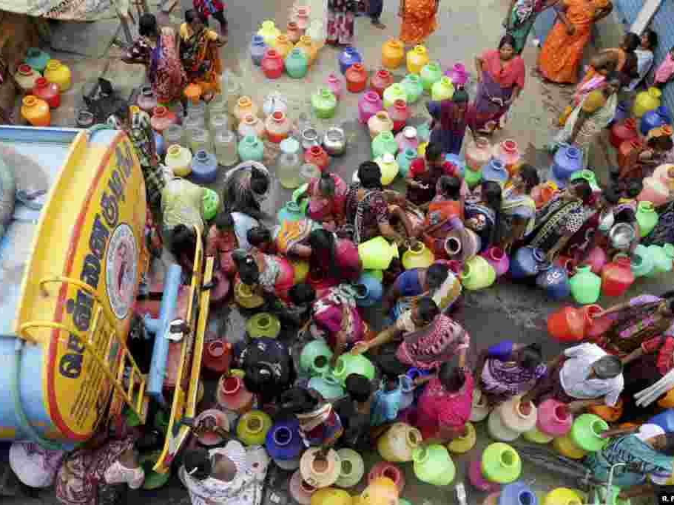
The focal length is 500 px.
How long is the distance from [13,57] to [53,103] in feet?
3.38

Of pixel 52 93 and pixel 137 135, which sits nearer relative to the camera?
pixel 137 135

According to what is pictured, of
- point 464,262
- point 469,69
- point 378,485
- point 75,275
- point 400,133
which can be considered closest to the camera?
point 75,275

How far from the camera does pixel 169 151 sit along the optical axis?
6274mm

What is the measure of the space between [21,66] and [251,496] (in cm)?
682

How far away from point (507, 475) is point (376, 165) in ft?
10.3

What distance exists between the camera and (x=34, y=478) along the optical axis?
3905 millimetres

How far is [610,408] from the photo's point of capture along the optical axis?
4.58 meters

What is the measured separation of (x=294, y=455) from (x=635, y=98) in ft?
25.0

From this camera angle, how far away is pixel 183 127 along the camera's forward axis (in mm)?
7045

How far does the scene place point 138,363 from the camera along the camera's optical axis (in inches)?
180

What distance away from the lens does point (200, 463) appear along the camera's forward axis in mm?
3461

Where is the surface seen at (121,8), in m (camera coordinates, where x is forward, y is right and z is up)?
(7.38, -3.13, 3.55)

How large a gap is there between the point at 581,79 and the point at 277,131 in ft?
17.9

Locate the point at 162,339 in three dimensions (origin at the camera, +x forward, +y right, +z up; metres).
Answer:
(4.14, -1.43, -0.71)

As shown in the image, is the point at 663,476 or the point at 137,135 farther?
the point at 137,135

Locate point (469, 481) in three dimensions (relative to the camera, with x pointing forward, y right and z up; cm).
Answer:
(461, 122, -211)

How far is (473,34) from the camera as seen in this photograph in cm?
934

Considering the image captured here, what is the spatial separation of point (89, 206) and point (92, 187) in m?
0.17

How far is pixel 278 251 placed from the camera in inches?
197

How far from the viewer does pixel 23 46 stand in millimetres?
7782

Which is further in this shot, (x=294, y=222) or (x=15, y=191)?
(x=294, y=222)

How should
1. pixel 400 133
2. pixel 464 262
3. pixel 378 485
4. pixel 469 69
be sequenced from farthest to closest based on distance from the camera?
pixel 469 69 > pixel 400 133 > pixel 464 262 > pixel 378 485
